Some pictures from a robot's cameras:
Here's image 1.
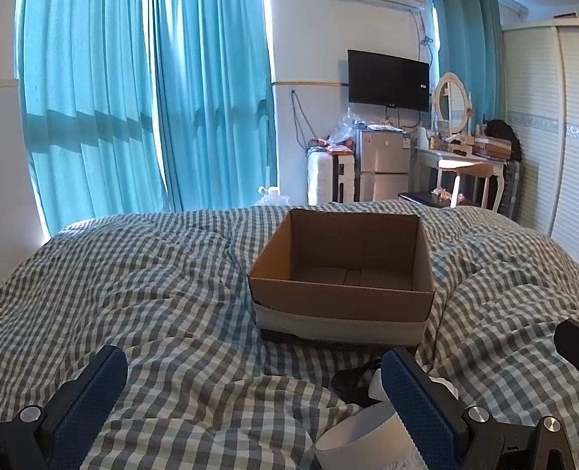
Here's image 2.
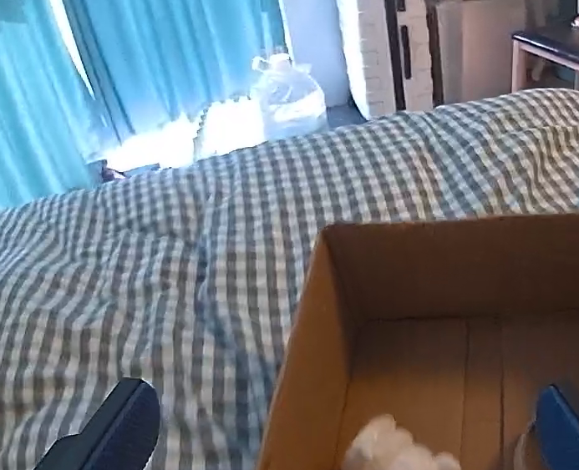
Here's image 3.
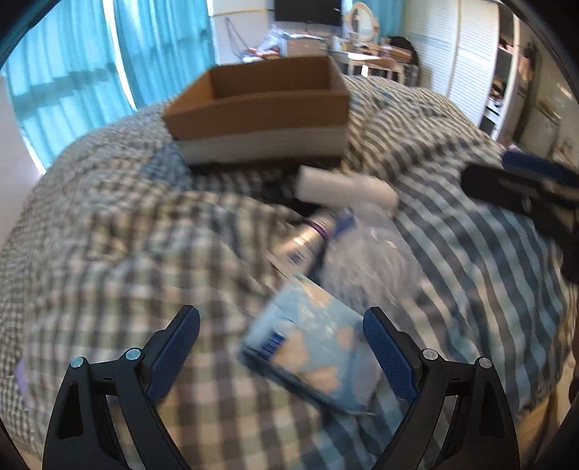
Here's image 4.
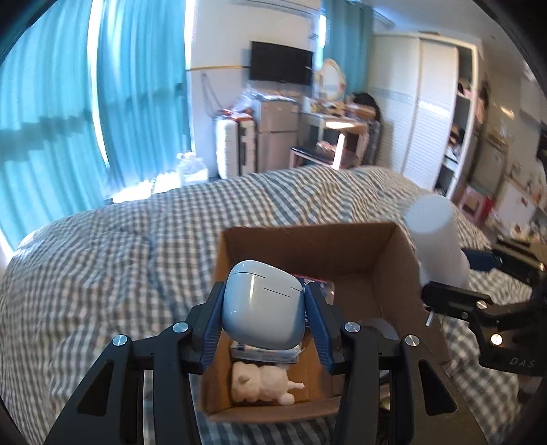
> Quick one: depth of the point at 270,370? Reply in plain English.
Estimated at 19.0 cm.
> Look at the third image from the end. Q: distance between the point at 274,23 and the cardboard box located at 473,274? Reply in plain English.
They're about 207.7 cm apart.
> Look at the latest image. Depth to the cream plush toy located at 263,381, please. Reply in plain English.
It's about 17.6 cm away.
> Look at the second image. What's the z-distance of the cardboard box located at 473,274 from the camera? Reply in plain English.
Close to 34.5 cm.
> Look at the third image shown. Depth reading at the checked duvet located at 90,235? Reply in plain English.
Somewhere near 12.8 cm.
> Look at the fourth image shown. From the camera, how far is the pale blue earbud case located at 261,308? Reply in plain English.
Around 9.7 cm.
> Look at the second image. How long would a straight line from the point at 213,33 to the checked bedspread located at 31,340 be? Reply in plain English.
~202.9 cm
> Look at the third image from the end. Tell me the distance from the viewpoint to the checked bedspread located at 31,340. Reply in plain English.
40.6 cm.
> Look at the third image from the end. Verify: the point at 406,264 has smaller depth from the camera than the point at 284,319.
yes
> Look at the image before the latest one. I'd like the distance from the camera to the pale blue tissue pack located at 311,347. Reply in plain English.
Looks like 10.0 cm.
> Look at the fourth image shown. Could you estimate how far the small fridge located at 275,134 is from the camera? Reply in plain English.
Depth: 178.3 cm.
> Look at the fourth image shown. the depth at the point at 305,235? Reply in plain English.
It's roughly 23.5 cm from the lens.
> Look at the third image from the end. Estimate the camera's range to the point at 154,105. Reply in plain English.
Its depth is about 230.0 cm.
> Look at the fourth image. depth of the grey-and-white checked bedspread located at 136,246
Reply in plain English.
About 34.4 cm.
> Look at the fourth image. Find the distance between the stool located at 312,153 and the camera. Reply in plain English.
Close to 152.2 cm.
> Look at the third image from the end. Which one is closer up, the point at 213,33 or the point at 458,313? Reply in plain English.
That would be the point at 458,313.
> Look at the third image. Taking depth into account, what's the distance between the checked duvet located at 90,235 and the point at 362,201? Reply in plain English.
Estimated: 23.7 cm.
